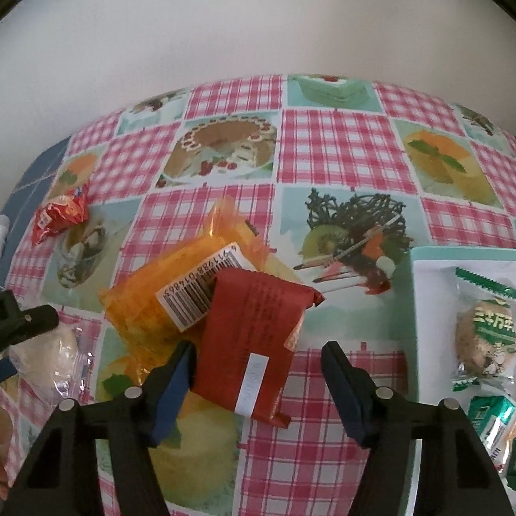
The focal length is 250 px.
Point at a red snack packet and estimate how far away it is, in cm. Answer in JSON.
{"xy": [255, 316], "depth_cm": 10.0}
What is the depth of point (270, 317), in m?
0.10
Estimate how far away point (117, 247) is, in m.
0.19
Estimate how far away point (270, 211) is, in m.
0.17
